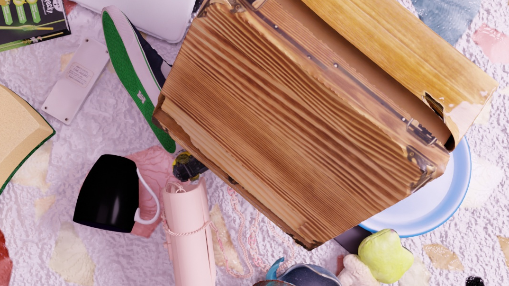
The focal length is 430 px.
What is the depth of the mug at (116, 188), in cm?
62.3
